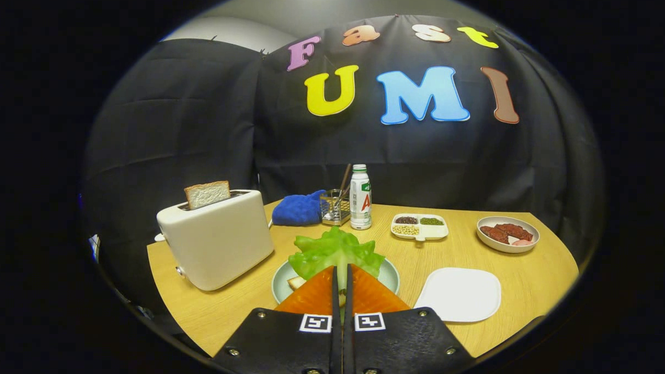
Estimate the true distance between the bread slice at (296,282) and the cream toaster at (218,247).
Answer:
About 0.150 metres.
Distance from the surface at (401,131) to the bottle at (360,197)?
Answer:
About 0.373 metres.
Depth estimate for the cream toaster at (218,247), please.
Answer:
About 0.246 metres.
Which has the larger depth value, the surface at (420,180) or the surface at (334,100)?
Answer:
The surface at (334,100).
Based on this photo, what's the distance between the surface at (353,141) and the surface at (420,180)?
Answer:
About 0.342 metres.
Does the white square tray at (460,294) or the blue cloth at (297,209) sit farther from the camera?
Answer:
The blue cloth.
